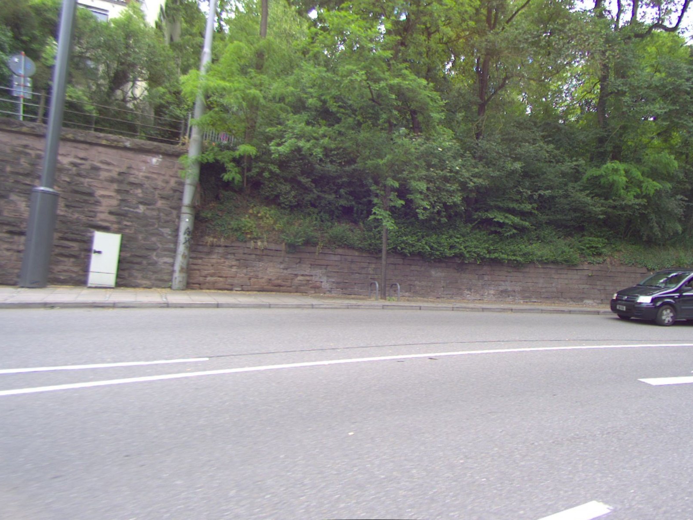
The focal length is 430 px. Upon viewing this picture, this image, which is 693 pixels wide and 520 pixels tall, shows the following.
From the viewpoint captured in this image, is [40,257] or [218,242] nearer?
[40,257]

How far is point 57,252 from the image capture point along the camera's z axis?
11.6 m

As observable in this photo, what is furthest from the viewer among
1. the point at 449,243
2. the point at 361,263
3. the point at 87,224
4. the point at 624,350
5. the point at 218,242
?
the point at 449,243

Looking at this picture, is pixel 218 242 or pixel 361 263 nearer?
pixel 218 242

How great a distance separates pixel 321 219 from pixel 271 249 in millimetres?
2171

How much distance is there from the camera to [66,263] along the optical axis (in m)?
11.6

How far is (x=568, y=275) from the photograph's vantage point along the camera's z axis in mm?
16563

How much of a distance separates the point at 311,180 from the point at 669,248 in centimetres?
1543

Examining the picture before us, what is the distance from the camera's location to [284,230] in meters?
14.2

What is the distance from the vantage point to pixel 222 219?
13643 mm

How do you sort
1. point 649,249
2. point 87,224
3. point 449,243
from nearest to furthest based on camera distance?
point 87,224 < point 449,243 < point 649,249

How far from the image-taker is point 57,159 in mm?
11818

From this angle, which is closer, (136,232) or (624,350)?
(624,350)

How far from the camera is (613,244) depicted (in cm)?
1725

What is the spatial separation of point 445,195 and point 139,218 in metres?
9.84

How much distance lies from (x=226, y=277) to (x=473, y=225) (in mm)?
9579

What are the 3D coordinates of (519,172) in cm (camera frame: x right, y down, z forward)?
(742, -361, 1789)

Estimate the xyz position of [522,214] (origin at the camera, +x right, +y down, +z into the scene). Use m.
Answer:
(7.21, -1.80, 16.97)

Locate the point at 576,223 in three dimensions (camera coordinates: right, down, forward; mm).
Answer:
(10224, -1544, 18286)

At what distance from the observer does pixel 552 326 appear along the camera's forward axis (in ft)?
29.6

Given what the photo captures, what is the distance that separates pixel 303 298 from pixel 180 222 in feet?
15.2

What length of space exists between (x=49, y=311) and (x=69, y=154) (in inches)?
239

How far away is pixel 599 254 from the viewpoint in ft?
55.3
